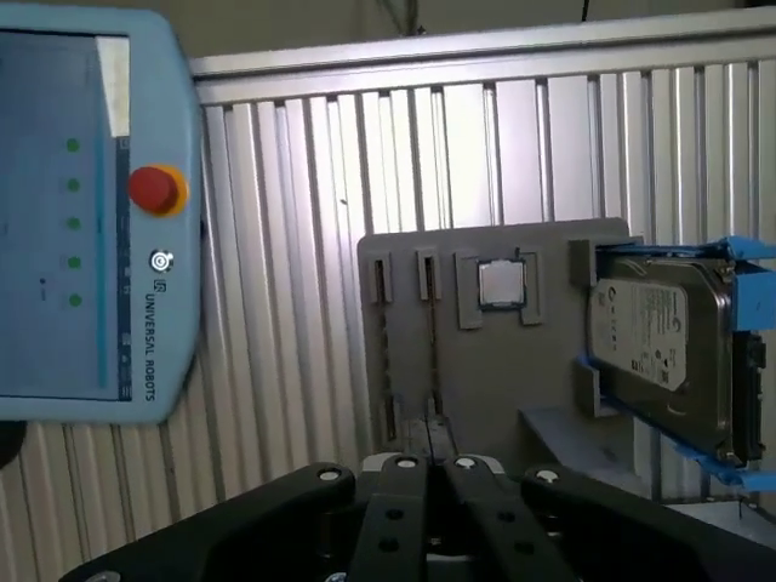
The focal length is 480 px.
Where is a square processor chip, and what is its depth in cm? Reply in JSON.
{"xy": [500, 283], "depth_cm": 35.4}
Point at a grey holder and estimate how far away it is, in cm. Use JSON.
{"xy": [509, 377], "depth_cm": 37.2}
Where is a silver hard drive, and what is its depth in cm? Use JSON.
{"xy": [661, 344], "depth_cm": 27.0}
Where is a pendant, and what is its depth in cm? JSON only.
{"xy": [73, 217], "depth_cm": 34.1}
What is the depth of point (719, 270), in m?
0.22
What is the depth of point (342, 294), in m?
0.37
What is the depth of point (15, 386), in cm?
35.1
